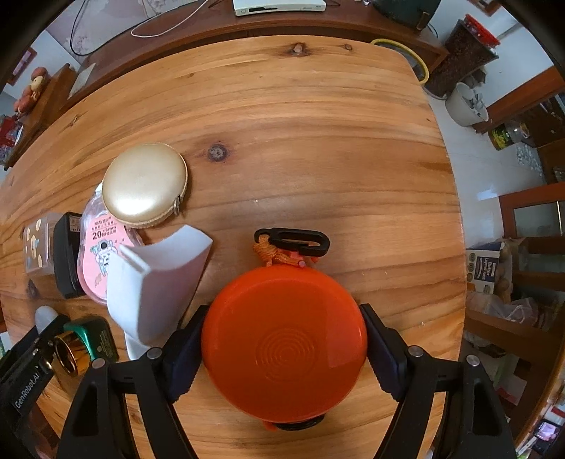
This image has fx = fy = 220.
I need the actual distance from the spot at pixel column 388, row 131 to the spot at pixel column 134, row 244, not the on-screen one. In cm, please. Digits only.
17.5

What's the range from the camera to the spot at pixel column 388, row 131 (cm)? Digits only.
12.2

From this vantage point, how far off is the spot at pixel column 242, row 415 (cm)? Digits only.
11.7

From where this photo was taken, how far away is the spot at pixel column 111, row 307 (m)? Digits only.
0.064

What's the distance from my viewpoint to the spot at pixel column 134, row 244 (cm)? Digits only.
9.9

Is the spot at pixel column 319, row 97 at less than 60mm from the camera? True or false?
false

